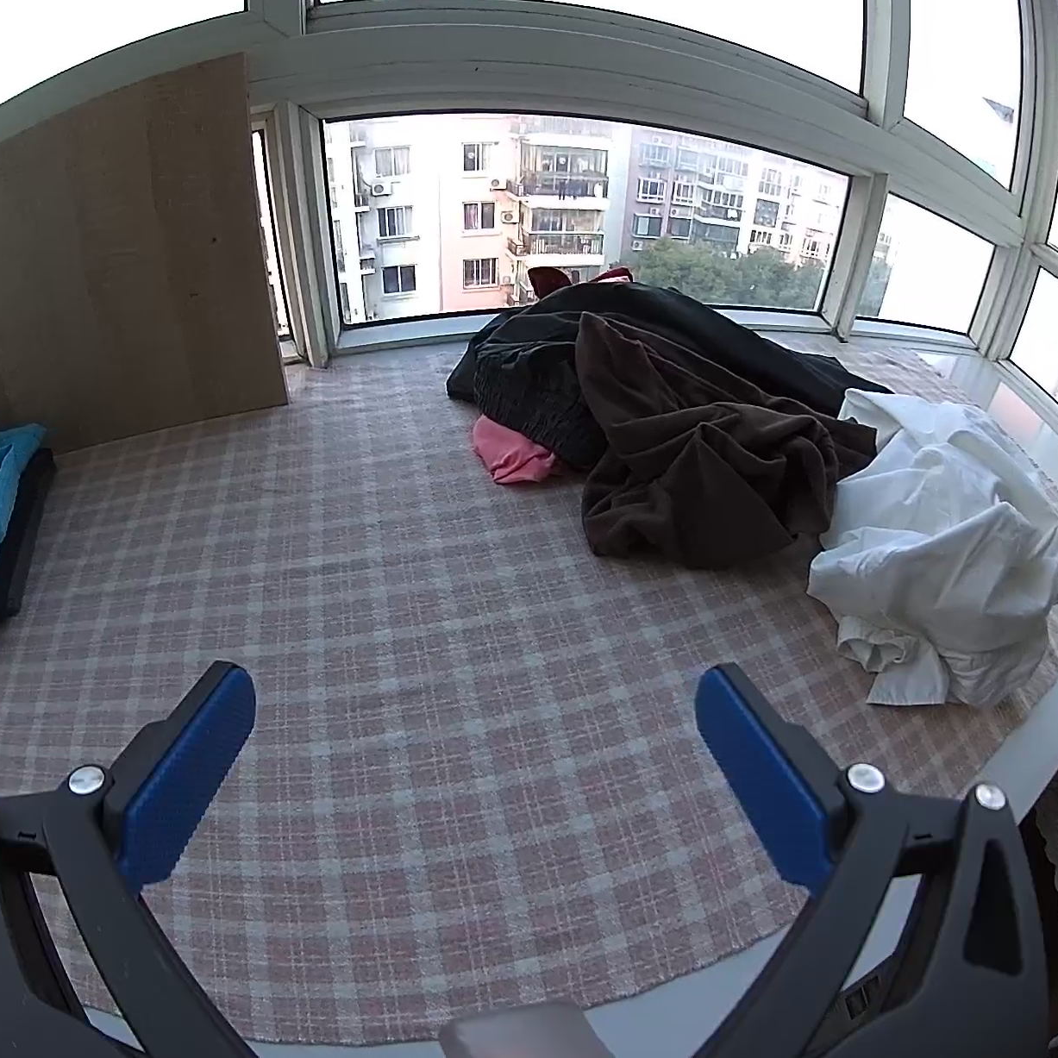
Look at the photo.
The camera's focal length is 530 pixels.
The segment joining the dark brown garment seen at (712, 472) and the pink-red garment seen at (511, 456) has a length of 0.180 meters.
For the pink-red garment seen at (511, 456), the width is 0.050 meters.
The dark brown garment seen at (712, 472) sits 0.365 meters from the camera.
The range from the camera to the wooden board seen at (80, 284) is 0.425 meters.
